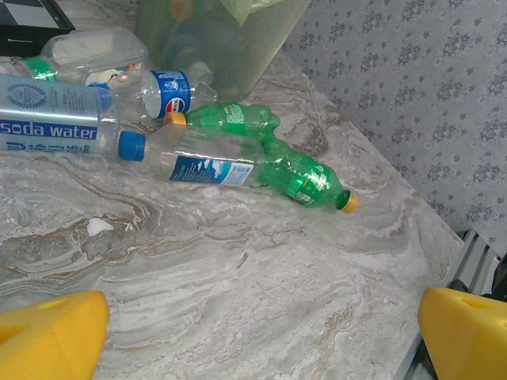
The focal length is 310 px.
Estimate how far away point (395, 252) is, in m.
0.48
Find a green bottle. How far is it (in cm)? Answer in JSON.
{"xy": [304, 178], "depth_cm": 39.9}
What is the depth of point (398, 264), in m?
0.47
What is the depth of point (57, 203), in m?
0.28
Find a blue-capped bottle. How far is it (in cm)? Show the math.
Position in the image: (206, 162)
Endpoints: (118, 147), (265, 160)
Apparent size = sqrt((265 - 118)^2 + (160 - 147)^2) = 148 px
True size ≈ 16.1 cm
Distance = focal length * true size / apparent size = 310 * 16.1 / 148 = 33.7 cm
